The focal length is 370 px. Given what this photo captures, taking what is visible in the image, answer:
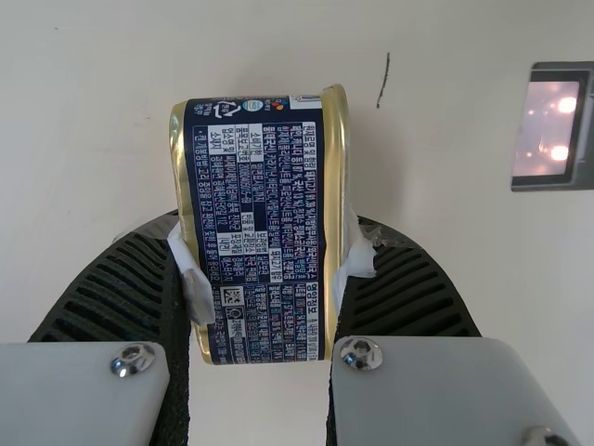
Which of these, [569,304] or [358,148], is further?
[569,304]

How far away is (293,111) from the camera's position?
0.103 meters

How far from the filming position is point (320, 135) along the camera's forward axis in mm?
104

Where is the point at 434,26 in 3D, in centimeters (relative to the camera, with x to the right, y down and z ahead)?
(6.0, -8.6, 15.8)

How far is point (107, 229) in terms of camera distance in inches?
6.75

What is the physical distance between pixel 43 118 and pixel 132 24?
5.5 centimetres

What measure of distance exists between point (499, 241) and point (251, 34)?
6.41 inches

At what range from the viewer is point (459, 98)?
0.556 feet

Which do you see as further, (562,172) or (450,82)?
(562,172)

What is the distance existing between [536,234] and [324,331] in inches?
5.71

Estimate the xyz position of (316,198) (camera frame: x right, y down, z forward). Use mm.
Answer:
(6, -7, 109)

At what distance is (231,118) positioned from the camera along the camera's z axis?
4.03 inches

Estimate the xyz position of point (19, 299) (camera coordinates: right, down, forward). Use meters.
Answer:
(-0.137, 0.038, 0.178)

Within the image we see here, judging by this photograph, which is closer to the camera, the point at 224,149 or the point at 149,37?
the point at 224,149

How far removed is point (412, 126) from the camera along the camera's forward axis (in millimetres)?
172

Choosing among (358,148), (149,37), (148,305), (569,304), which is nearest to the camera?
(148,305)

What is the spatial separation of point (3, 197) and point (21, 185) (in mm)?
11

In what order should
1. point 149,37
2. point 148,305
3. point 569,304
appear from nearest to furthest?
point 148,305
point 149,37
point 569,304

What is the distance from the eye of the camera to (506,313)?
21.2cm

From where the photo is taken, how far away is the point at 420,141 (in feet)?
0.571

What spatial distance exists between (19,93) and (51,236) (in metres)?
0.063

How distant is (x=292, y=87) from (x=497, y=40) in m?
0.096

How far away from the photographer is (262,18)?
0.494ft
